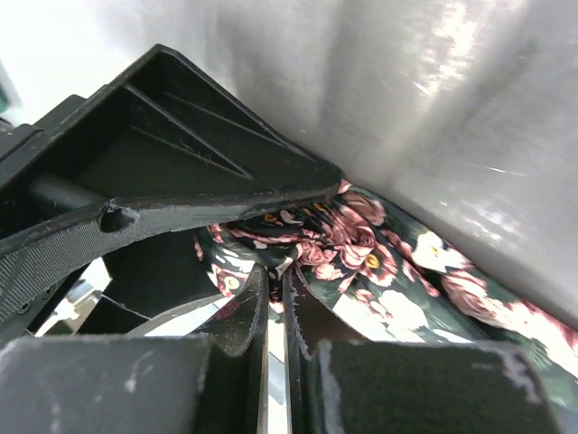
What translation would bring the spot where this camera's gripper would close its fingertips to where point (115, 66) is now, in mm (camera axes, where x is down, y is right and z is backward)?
(-107, -94, -49)

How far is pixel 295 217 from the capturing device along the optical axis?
0.146 m

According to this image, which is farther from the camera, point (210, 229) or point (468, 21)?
point (210, 229)

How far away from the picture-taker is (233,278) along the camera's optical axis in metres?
0.146

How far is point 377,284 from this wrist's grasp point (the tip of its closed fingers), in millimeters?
42

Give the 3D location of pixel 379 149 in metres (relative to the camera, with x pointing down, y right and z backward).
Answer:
(-0.024, 0.031, -0.119)

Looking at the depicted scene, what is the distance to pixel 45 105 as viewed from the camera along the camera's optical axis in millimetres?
316

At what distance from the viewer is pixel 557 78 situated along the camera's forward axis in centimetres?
7.8

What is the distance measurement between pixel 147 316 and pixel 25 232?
84 millimetres

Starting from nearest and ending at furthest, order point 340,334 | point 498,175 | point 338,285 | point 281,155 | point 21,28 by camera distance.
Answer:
point 340,334
point 498,175
point 281,155
point 338,285
point 21,28

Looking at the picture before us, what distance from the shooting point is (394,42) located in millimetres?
96

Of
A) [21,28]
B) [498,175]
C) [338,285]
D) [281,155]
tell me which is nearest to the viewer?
[498,175]

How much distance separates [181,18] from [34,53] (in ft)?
0.631

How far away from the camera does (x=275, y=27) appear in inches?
4.60

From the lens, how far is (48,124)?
0.317 feet

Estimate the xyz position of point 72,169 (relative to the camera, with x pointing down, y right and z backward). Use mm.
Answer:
(-14, -62, -100)

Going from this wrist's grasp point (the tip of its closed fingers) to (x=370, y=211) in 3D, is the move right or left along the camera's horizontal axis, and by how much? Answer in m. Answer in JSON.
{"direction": "right", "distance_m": 0.035}

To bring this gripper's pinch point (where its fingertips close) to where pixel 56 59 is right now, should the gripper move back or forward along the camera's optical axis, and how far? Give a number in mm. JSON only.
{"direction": "forward", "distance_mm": 93}

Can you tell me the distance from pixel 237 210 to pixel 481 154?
0.243 ft

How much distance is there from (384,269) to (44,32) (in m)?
0.258

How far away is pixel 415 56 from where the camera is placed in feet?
0.310

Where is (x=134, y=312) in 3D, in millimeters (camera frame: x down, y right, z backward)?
(41, -68, -155)

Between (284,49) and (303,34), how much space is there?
1.0 cm

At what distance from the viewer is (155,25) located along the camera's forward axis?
0.507 feet

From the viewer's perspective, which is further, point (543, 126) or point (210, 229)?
point (210, 229)

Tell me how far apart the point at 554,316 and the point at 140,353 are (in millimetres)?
131
